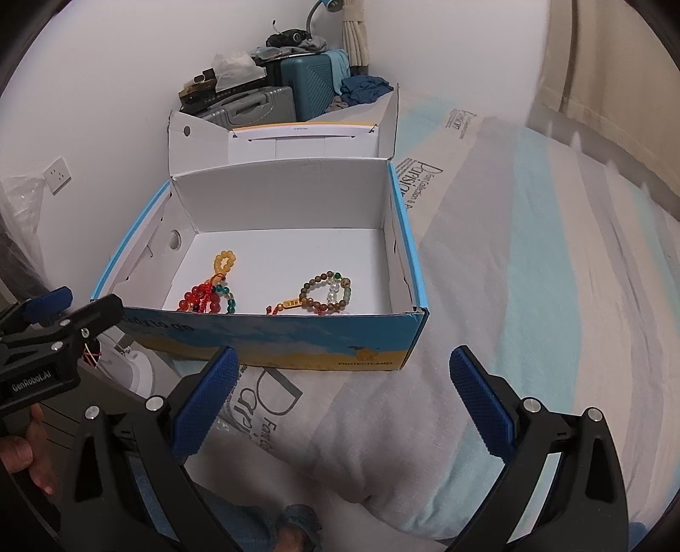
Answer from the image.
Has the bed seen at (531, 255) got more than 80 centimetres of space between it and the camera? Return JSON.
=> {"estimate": false}
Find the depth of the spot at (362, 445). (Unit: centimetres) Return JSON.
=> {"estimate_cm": 21.6}
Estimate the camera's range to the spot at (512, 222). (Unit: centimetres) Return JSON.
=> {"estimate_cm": 43.2}
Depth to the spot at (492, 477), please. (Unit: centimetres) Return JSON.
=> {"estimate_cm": 17.8}
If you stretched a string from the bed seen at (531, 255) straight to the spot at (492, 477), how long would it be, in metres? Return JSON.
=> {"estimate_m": 0.354}
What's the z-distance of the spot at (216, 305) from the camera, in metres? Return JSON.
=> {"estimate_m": 0.306}
